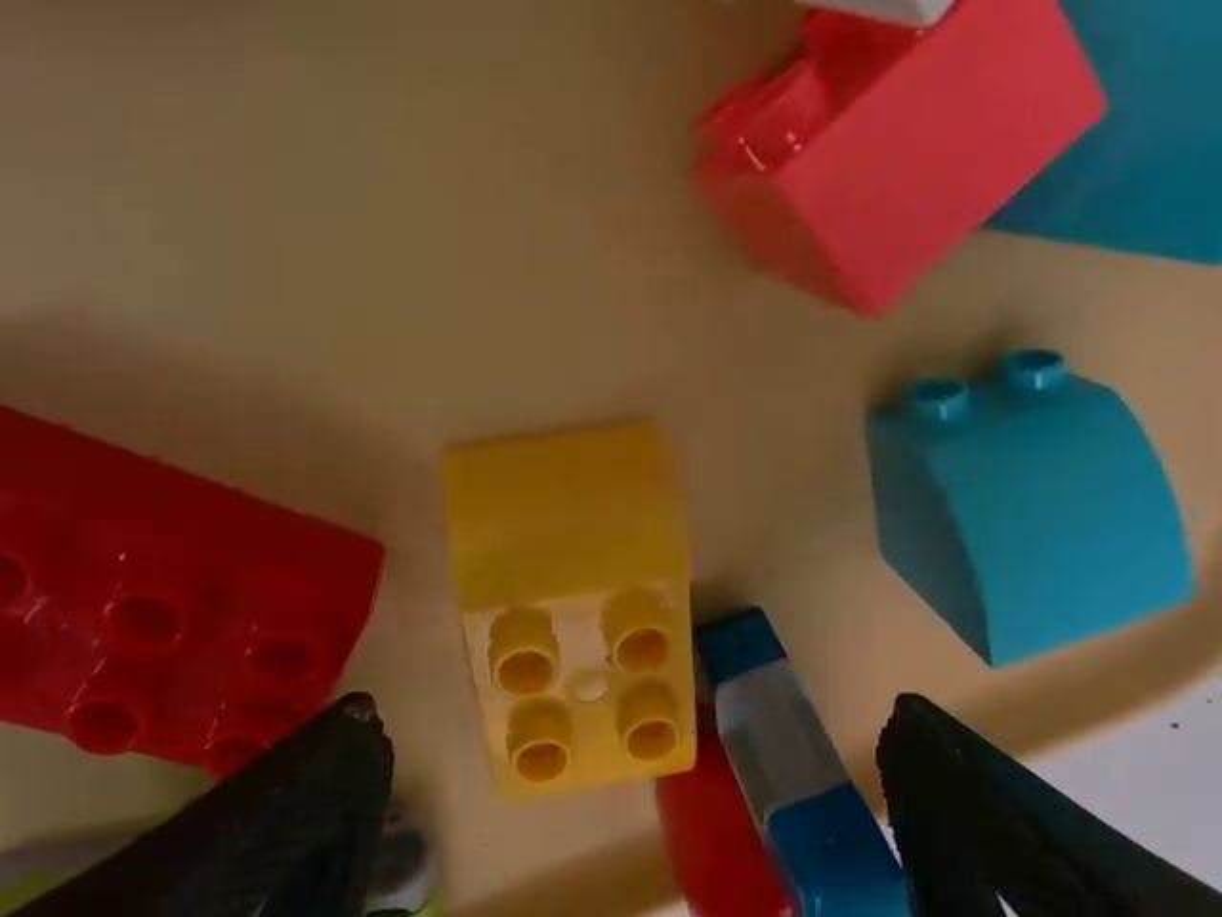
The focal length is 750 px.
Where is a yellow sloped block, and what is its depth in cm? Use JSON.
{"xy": [571, 600], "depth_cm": 9.9}
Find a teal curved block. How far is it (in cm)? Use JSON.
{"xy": [1032, 507], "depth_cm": 10.4}
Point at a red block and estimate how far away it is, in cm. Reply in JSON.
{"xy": [172, 593], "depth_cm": 9.2}
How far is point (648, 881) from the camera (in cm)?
14.9
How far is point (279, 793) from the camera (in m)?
0.067
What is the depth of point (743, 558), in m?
0.128
